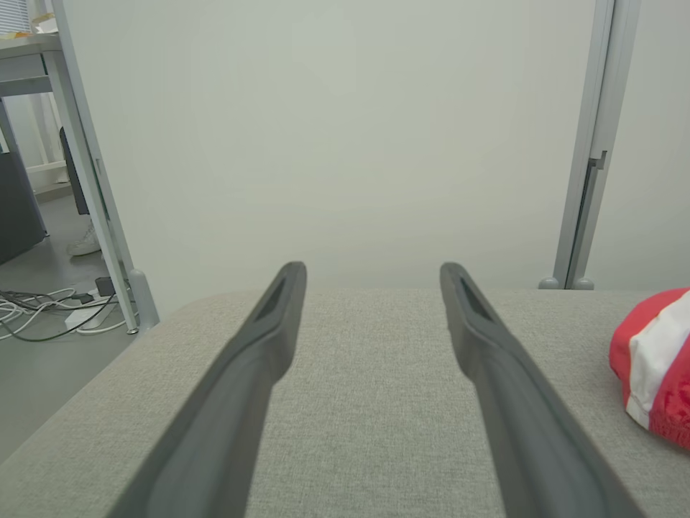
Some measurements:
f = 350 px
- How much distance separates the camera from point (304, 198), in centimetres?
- It's about 75.3 centimetres away.
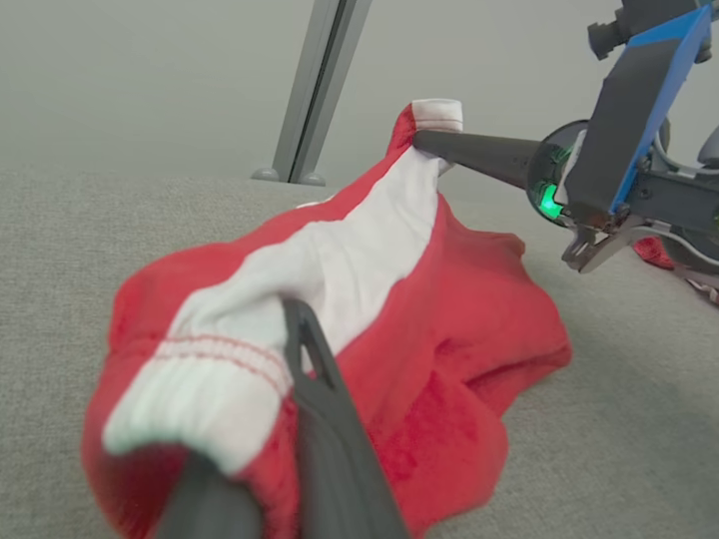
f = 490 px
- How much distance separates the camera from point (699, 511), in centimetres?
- It's about 22.0 centimetres away.
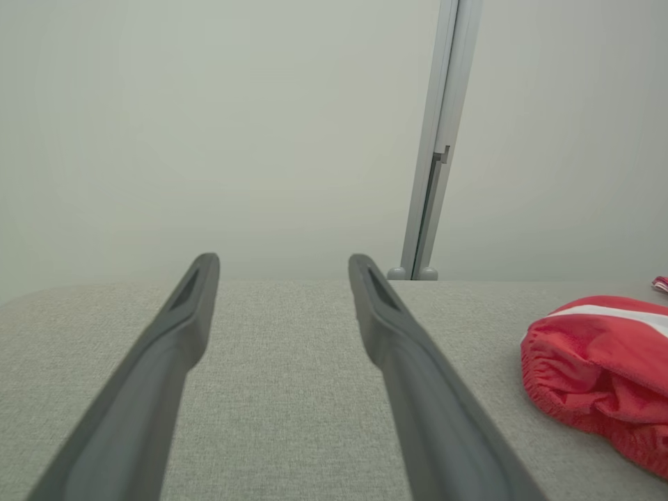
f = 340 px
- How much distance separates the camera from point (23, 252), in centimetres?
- It's about 67.3 centimetres away.
